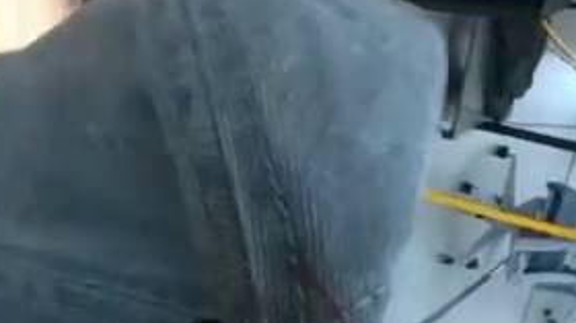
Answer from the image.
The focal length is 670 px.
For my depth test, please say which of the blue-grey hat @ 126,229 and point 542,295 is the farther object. point 542,295
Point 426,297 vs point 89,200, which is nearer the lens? point 89,200
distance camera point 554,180 4.060 meters
